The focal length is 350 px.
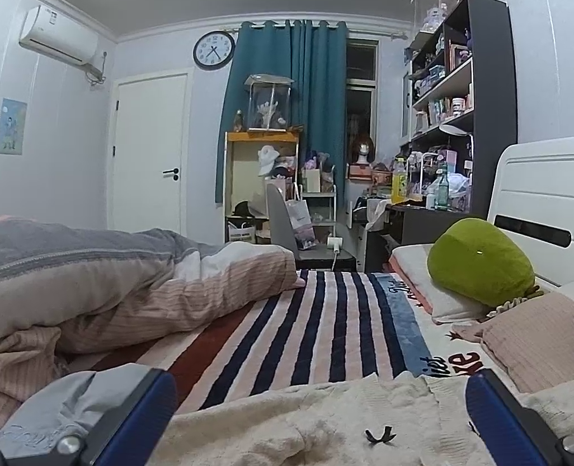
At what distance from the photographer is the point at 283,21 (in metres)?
2.849

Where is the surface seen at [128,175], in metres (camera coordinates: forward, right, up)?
(3.232, -1.623, 0.619)

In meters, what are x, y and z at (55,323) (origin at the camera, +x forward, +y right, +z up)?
(0.462, -0.392, -0.135)

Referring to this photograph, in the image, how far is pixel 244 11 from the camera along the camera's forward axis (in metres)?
2.826

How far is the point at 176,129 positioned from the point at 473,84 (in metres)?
2.647

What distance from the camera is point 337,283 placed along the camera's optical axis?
1.271 m

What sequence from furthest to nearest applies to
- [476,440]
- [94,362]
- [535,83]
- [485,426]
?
[535,83] > [94,362] > [476,440] > [485,426]

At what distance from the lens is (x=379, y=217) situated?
1851 mm

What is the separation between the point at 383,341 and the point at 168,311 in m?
0.514

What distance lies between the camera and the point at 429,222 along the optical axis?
146.9 centimetres

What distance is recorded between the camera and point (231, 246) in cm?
105.6

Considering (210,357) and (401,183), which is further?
(401,183)

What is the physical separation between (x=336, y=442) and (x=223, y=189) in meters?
2.767

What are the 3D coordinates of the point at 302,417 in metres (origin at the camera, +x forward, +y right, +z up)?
(0.423, 0.017, -0.251)

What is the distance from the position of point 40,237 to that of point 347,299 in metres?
0.899

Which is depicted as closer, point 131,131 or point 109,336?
point 109,336

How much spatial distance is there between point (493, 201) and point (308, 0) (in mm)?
2440

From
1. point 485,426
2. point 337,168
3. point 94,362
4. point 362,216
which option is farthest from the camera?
point 337,168

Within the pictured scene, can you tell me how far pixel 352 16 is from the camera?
109.54 inches

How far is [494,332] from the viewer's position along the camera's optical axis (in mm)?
668

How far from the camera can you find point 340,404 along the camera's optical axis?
0.507 meters

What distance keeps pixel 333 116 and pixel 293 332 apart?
2.446 meters
